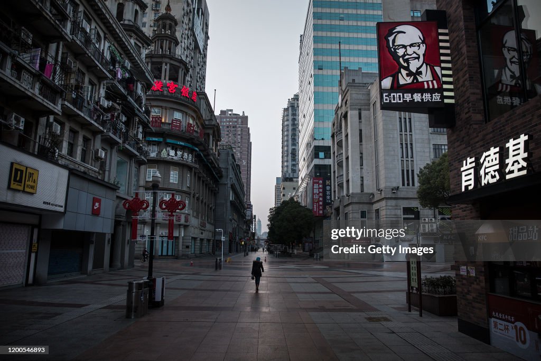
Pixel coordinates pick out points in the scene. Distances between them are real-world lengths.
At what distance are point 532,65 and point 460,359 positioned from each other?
637cm

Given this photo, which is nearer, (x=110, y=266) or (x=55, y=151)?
(x=55, y=151)

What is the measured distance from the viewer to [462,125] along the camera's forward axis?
30.4 feet

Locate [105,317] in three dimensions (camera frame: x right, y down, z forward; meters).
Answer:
(-4.98, 4.16, 10.30)

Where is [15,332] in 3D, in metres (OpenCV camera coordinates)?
(-6.31, 3.75, 8.41)

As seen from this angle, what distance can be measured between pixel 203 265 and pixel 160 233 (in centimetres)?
1377

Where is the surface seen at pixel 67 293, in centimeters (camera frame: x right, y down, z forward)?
(-898, 497, 1503)

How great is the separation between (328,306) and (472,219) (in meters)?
6.46

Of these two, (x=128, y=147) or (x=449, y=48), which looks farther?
(x=128, y=147)

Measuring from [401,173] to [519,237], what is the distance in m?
45.3

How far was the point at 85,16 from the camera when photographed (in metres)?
22.0

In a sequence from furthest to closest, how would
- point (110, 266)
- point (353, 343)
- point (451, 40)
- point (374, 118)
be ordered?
point (374, 118), point (110, 266), point (451, 40), point (353, 343)

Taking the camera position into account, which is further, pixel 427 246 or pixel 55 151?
pixel 55 151

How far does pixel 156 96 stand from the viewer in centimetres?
4734

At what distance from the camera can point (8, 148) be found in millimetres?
13602

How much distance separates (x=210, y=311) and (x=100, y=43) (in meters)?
21.3

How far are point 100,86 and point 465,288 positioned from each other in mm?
24842

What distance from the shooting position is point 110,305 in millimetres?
12211

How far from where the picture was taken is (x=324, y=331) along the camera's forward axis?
9.22 m

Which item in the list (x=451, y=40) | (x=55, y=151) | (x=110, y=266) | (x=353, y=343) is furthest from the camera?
(x=110, y=266)

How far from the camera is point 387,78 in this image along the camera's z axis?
9.95 metres

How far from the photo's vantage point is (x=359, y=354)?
7.32 metres

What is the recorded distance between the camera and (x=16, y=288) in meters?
16.1
